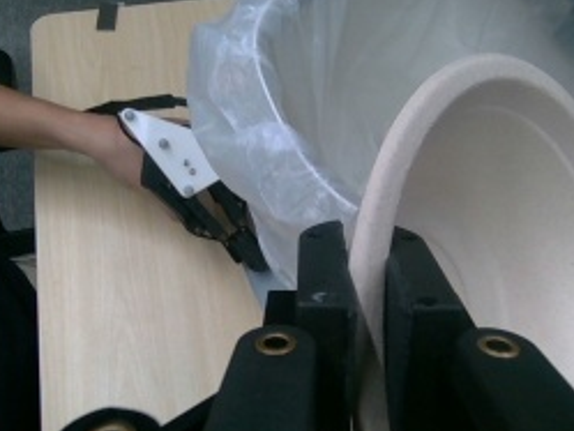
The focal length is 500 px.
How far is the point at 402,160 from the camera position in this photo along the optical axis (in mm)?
94

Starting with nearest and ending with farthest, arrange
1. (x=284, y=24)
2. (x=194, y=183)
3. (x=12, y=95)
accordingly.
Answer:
(x=284, y=24) < (x=194, y=183) < (x=12, y=95)

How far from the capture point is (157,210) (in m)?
0.494

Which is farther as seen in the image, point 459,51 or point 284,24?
point 459,51

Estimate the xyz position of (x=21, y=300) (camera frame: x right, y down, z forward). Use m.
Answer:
(-0.276, 0.089, 0.530)

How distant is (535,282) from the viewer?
0.561ft

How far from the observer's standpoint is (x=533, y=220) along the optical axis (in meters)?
0.172

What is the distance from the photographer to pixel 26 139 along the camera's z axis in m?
0.433

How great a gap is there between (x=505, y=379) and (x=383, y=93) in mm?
376

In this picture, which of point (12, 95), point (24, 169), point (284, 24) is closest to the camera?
point (284, 24)

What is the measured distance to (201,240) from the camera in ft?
1.583

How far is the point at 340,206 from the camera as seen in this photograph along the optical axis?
22.9cm

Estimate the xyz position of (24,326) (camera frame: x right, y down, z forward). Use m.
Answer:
(-0.265, 0.112, 0.513)

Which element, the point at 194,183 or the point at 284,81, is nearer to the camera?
the point at 284,81

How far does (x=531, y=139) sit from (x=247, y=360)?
13.3 centimetres

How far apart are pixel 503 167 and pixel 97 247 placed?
39.8 cm

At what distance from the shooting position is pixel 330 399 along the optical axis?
0.074 metres

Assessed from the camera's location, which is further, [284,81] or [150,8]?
[150,8]

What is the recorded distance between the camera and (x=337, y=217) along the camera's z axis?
0.746ft

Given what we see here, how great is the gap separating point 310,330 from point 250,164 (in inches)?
6.97

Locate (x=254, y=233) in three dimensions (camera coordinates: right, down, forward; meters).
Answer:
(-0.028, 0.016, 0.438)

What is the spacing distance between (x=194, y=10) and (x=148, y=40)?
0.072 m

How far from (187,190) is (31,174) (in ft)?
3.465
